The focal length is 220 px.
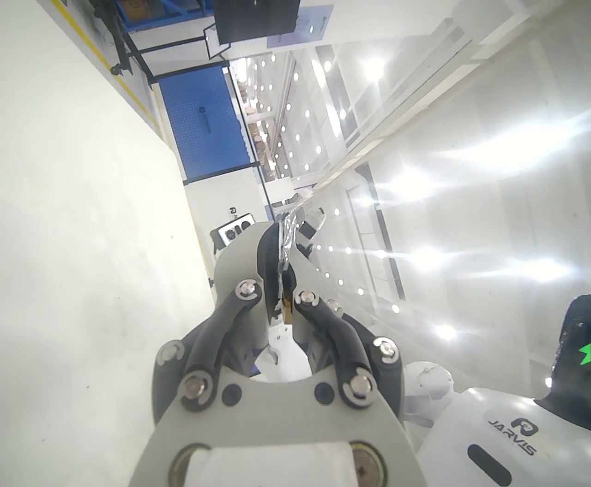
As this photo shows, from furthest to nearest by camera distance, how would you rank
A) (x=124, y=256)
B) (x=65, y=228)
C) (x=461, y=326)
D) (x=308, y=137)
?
(x=308, y=137)
(x=461, y=326)
(x=124, y=256)
(x=65, y=228)

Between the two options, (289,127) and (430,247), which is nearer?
(430,247)

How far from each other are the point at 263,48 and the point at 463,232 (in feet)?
13.994

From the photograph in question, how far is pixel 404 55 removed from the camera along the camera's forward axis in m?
3.597

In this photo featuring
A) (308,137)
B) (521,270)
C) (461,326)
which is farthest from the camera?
(308,137)

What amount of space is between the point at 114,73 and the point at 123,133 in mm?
2410

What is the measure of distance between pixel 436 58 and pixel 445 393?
4.807 meters

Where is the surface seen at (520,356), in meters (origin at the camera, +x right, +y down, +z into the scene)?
(3.693, 1.792, 3.161)

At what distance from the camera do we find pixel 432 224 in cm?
404.6

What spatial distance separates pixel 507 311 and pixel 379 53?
4929 mm

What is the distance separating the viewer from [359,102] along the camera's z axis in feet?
15.129

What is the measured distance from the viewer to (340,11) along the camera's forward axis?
8.748ft

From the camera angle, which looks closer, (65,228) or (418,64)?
(65,228)

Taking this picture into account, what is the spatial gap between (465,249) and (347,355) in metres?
4.673

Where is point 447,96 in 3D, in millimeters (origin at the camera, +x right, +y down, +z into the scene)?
(2598, -2383, 3381)

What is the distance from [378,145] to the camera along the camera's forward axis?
4708mm

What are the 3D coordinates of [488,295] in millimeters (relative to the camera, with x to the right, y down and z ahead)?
(3315, 863, 3460)

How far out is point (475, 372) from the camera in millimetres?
3834

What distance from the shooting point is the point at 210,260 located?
3.223 meters

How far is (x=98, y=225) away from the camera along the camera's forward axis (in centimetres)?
25.5

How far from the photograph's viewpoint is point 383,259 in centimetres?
528.6

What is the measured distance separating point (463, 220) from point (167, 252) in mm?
4485

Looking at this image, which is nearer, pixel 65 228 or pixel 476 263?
pixel 65 228
